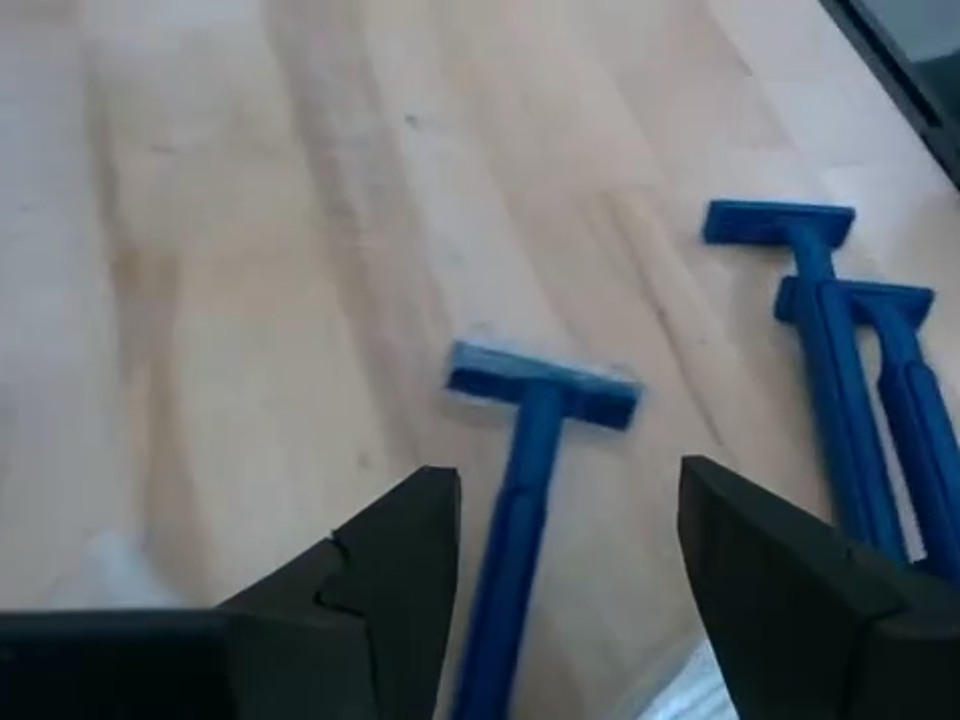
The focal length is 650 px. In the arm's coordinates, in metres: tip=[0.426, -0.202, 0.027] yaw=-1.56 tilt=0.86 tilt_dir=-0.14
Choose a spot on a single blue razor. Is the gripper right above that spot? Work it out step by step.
Single blue razor: pixel (532, 431)
Going straight down, the gripper lands at: (544, 508)
Error right in the picture ~ -0.002 m
Error up in the picture ~ 0.016 m
Picture right, in the arm's axes = (cos(yaw), sin(yaw)) = (cos(-1.56), sin(-1.56)) = (0.011, -1.000)
Picture up, in the arm's axes = (-sin(yaw), cos(yaw)) = (1.000, 0.011)
Move = error right * picture right + error up * picture up = -0.002 * (0.011, -1.000) + 0.016 * (1.000, 0.011) = (0.016, 0.002) m
New position = tip + move = (0.426, -0.202) + (0.016, 0.002) = (0.442, -0.200) m
Length of the move = sqrt(0.016**2 + 0.002**2) = 0.016 m
Lined up (within 0.02 m)? 0.016 < 0.02, so yes
